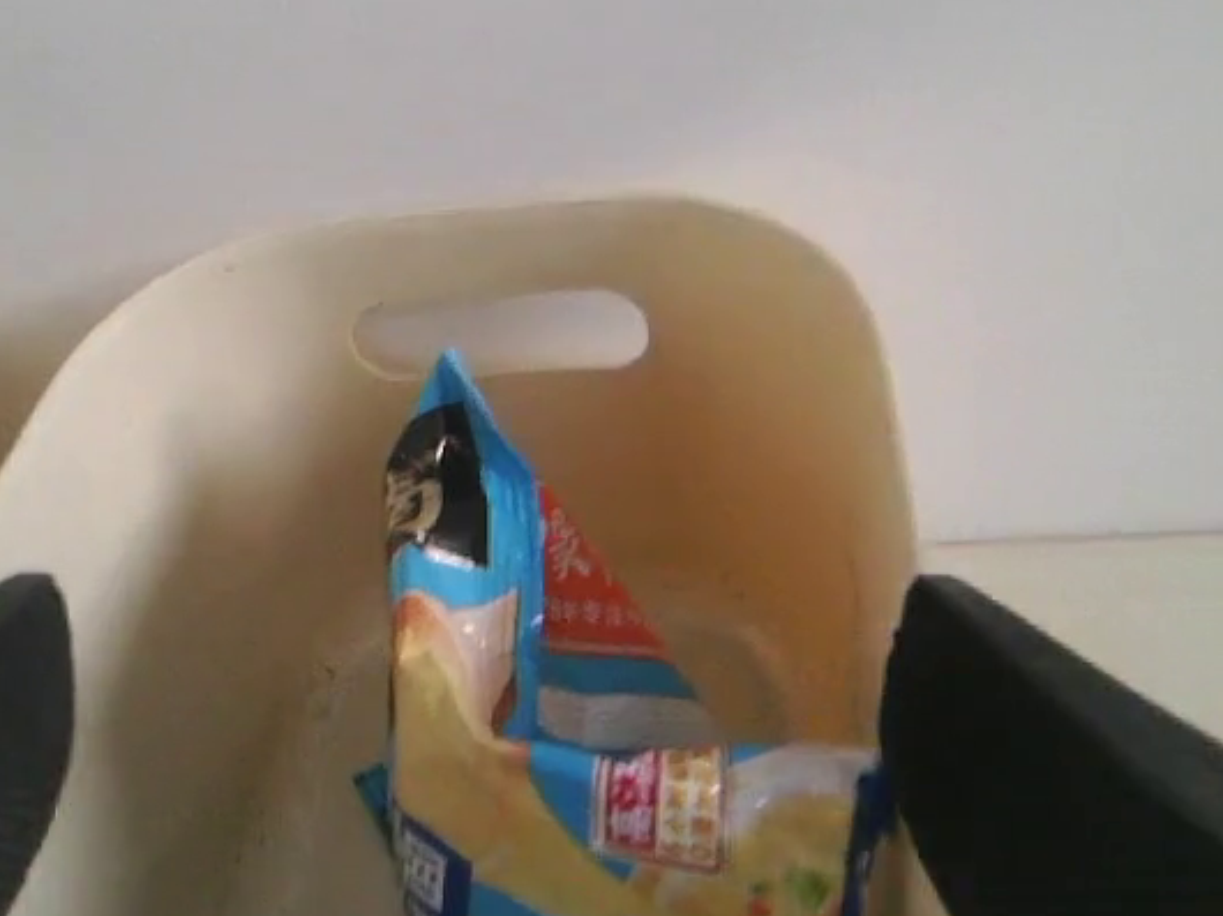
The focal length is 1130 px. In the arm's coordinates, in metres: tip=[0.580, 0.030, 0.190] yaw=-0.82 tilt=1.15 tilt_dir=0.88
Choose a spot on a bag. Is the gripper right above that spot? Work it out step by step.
Bag: pixel (520, 741)
Going straight down, the gripper lands at: (609, 897)
Gap right in the picture: about -0.011 m
Gap up in the picture: about 0.021 m
Picture right, in the arm's axes = (cos(yaw), sin(yaw)) = (cos(-0.82), sin(-0.82)) = (0.682, -0.731)
Picture up, in the arm's axes = (-sin(yaw), cos(yaw)) = (0.731, 0.682)
Move = gap right * picture right + gap up * picture up = -0.011 * (0.682, -0.731) + 0.021 * (0.731, 0.682) = (0.008, 0.022) m
Target = tip + move = (0.580, 0.030) + (0.008, 0.022) = (0.588, 0.052) m
Distance to move = sqrt(0.008^2 + 0.022^2) = 0.023 m
Lined up (within 0.02 m)? 0.023 >= 0.02, so no
